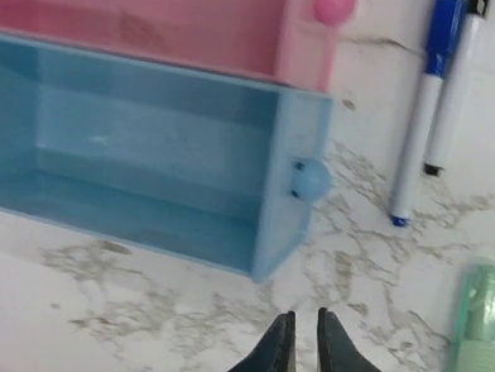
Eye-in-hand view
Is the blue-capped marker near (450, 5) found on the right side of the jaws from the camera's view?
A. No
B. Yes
B
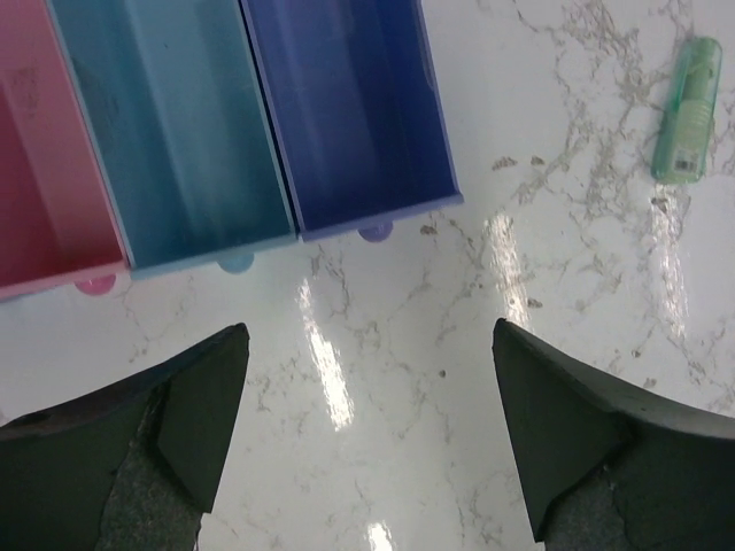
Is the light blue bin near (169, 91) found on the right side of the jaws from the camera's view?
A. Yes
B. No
B
